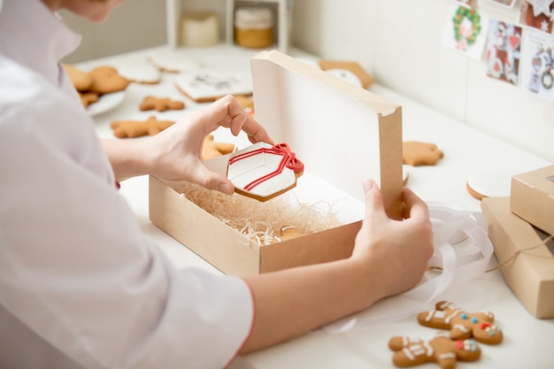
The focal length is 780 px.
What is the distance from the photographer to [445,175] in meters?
1.35

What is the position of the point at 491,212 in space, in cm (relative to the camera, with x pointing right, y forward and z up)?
(31, 112, -4)

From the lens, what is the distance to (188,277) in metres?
0.85

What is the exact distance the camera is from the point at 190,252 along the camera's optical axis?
1.13m

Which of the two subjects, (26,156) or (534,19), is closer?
(26,156)

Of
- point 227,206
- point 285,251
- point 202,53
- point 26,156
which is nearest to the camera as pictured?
point 26,156

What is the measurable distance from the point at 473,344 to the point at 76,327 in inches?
17.5

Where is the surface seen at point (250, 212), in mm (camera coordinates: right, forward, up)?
(-40, 1186, -43)

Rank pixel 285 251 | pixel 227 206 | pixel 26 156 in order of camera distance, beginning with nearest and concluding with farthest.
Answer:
pixel 26 156 → pixel 285 251 → pixel 227 206

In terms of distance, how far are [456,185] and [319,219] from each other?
0.29 meters

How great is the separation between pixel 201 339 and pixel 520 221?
0.51m

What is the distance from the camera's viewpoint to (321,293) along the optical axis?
36.3 inches

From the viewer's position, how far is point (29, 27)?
0.83 meters

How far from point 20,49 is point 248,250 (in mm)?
365

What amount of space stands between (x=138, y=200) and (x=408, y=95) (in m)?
0.69

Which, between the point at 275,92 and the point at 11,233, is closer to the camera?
the point at 11,233

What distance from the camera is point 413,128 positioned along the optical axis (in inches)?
60.1

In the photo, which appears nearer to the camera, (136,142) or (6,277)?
(6,277)

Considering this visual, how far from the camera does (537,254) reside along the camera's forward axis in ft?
3.32

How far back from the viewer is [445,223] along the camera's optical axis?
109 cm

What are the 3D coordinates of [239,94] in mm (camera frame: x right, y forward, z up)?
(-81, 1686, 195)

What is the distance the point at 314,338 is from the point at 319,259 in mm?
121

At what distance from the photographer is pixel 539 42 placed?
1336mm
